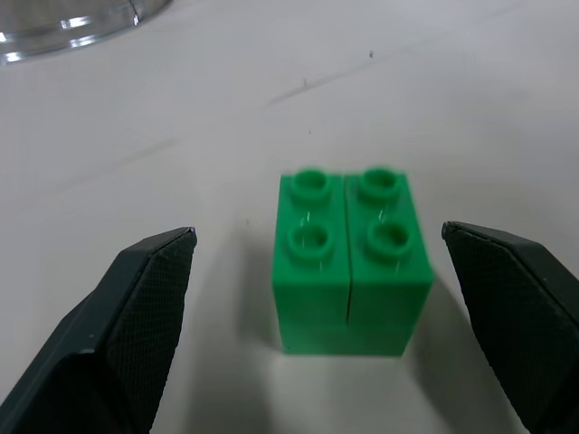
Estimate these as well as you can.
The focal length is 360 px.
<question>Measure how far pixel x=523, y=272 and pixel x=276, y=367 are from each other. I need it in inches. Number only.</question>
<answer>2.4</answer>
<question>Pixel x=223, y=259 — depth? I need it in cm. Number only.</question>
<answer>11.4</answer>
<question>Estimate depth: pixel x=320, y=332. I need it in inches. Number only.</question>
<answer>3.3</answer>
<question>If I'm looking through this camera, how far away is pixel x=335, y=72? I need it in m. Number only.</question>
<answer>0.193</answer>
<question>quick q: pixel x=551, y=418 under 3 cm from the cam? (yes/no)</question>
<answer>No</answer>
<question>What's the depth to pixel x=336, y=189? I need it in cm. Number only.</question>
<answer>8.8</answer>
